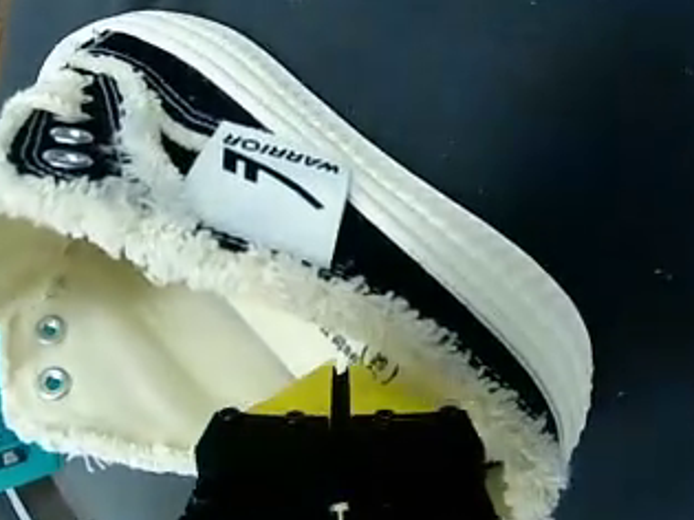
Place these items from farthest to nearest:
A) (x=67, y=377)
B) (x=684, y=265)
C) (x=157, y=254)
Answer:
(x=67, y=377) > (x=684, y=265) > (x=157, y=254)

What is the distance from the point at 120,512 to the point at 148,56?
0.465 m

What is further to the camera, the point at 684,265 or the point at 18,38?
the point at 18,38

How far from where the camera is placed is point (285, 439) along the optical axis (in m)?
0.077

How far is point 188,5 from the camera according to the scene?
0.577 ft

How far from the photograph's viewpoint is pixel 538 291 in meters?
0.100

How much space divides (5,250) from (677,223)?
6.72 inches

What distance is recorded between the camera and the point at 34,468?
0.471 m

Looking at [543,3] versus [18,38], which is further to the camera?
[18,38]

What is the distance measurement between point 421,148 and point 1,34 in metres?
1.584

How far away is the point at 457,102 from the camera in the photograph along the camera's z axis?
0.395 feet

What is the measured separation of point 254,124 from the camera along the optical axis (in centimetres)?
11.7

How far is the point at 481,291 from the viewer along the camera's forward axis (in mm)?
93

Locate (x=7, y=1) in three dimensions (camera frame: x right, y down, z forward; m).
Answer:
(-1.088, -0.773, 1.003)

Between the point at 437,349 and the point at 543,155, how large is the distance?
63mm

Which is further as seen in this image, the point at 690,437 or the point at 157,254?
the point at 690,437

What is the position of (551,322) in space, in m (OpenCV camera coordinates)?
(0.044, 0.015, 0.094)

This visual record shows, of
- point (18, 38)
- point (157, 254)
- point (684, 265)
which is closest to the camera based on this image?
point (157, 254)

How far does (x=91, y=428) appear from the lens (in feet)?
0.361

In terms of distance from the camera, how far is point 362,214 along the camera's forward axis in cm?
10.2

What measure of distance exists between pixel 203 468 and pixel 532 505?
64 mm

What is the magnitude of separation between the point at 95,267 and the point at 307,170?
0.081m

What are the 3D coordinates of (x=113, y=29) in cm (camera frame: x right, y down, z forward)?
(-9.3, -8.8, 14.9)
